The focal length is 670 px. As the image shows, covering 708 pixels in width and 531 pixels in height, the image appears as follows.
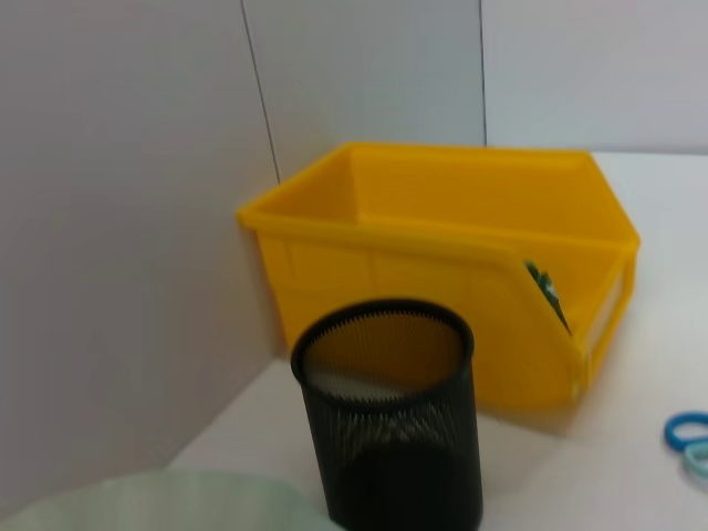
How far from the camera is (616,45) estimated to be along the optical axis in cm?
69.9

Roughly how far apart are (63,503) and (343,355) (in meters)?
0.146

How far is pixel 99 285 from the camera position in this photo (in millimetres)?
344

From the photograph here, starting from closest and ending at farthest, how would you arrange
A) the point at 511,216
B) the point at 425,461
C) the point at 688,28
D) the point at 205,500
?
the point at 425,461 → the point at 205,500 → the point at 511,216 → the point at 688,28

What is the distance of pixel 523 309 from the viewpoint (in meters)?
0.348

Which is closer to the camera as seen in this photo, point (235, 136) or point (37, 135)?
point (37, 135)

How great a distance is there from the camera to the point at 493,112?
78.9 centimetres

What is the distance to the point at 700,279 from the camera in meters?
0.500

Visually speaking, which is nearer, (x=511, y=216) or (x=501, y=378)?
(x=501, y=378)

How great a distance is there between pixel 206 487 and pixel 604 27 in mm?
610

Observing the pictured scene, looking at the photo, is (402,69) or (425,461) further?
(402,69)

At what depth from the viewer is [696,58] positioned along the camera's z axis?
2.213 ft

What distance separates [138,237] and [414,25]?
359 mm

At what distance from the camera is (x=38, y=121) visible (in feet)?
0.991

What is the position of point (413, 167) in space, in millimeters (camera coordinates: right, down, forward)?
(49, -74, 495)

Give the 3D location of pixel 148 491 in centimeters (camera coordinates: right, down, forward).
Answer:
(-9.2, 10.5, 31.9)

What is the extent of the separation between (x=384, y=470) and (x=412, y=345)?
2.90 inches

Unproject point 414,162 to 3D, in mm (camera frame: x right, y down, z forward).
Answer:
(50, -78, 492)

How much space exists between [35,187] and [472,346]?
20.7 centimetres

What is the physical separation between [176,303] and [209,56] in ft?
0.470

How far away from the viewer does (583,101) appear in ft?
2.433

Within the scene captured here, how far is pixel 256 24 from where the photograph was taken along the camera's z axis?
41.9 centimetres

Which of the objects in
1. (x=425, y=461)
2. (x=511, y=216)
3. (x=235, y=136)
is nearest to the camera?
(x=425, y=461)
